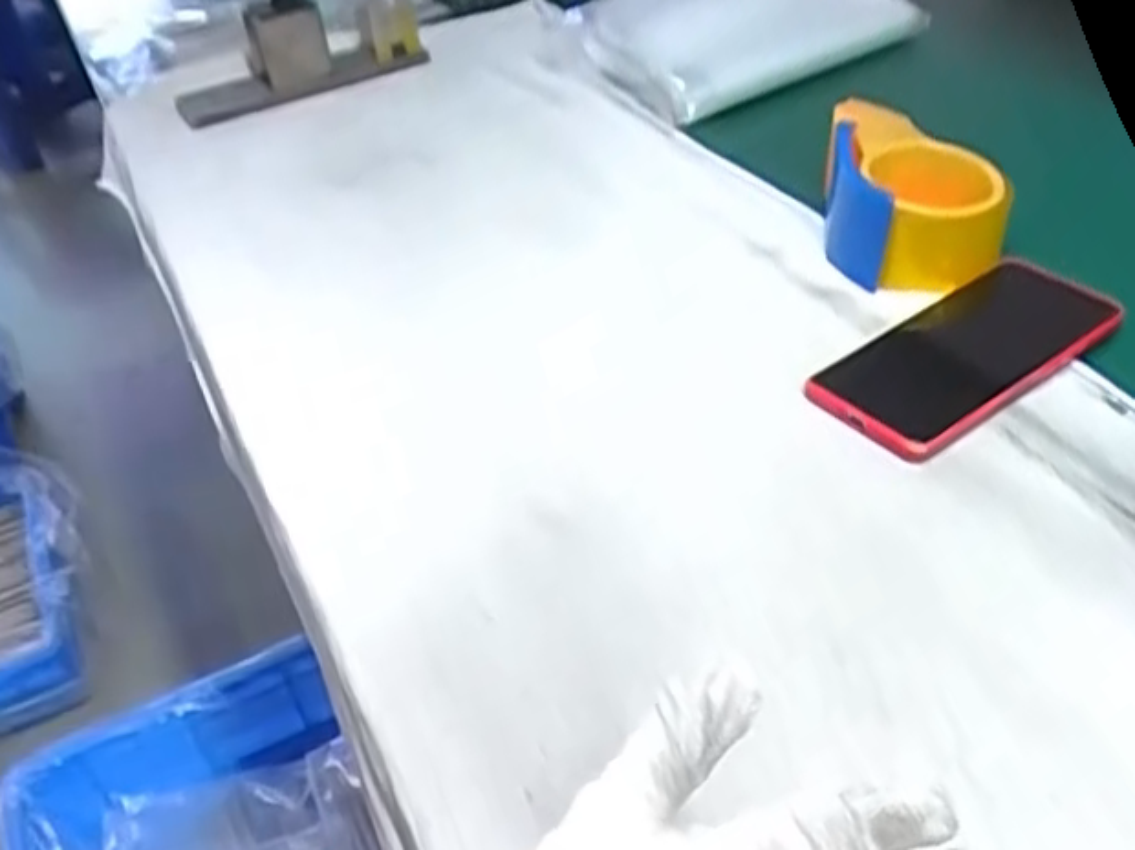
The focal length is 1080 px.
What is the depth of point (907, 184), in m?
0.601
